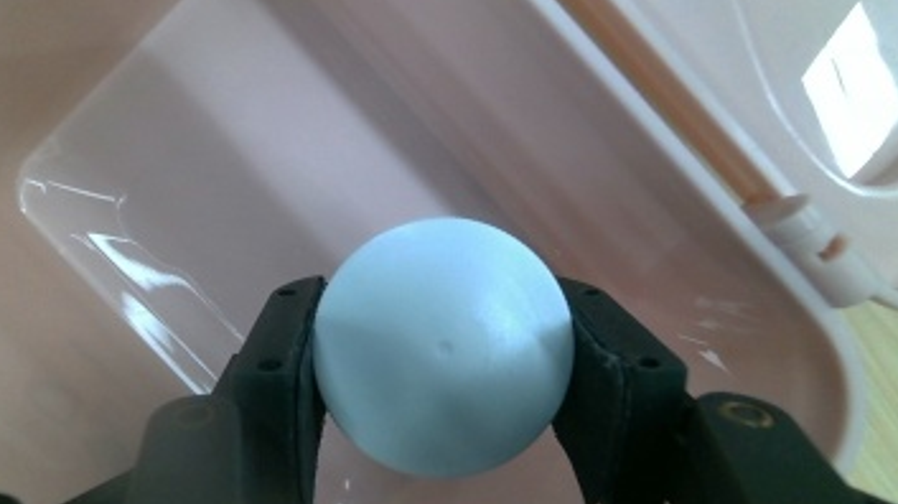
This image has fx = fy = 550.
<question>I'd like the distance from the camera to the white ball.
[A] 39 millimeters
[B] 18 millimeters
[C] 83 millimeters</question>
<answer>[C] 83 millimeters</answer>
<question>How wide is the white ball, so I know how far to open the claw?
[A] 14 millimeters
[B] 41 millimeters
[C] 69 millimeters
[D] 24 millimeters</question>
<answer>[B] 41 millimeters</answer>
